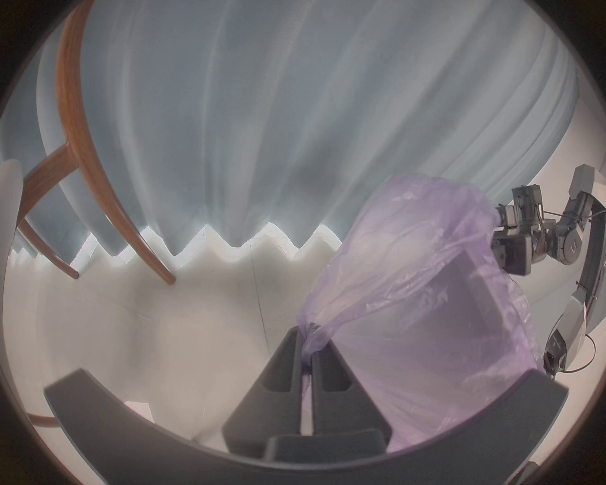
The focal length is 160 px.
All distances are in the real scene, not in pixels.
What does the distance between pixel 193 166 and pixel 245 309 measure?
0.36 meters

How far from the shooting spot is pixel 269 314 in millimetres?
421

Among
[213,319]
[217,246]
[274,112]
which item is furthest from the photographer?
[217,246]

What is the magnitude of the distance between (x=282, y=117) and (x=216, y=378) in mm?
546

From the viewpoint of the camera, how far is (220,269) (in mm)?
437

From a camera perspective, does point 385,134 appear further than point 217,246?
No

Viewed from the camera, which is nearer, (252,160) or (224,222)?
(252,160)

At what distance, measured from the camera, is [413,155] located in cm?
34.3

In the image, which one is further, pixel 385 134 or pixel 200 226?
pixel 200 226

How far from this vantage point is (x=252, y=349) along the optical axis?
1.165 ft

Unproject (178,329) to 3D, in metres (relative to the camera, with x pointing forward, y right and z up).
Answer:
(0.311, -0.304, -0.212)

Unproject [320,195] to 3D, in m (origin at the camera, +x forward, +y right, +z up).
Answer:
(0.381, 0.041, 0.113)

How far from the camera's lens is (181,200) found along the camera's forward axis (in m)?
0.30

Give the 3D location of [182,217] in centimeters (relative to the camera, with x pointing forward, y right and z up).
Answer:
(33.2, -28.4, 6.2)

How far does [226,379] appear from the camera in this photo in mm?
293

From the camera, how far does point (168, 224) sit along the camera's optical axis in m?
0.30

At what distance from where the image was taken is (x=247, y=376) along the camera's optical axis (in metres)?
0.32

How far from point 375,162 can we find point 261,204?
1.084ft

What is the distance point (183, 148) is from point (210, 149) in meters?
0.05

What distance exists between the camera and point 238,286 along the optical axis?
431 millimetres

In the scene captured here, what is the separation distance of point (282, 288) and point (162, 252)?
37.6cm

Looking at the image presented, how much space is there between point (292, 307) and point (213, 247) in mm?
300

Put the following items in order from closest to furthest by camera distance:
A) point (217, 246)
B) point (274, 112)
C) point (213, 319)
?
point (274, 112), point (213, 319), point (217, 246)
